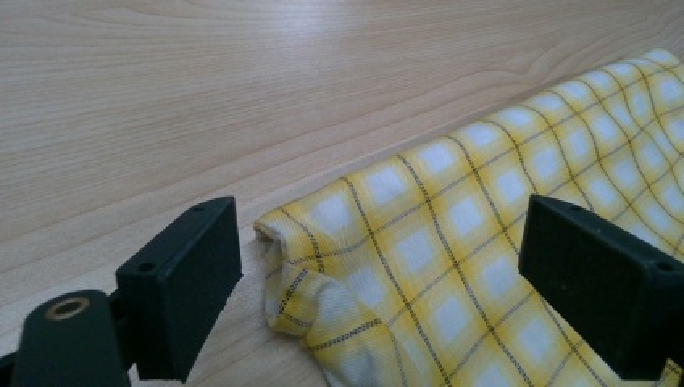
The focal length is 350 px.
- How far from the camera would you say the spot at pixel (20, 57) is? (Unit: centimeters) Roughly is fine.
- Close to 15 cm.
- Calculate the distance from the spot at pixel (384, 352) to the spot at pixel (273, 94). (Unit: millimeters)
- ~129 mm
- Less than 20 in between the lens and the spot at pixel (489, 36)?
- yes
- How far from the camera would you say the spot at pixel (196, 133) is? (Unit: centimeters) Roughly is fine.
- 16 cm, roughly.
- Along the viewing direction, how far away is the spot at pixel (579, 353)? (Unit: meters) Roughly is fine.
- 0.15 m.
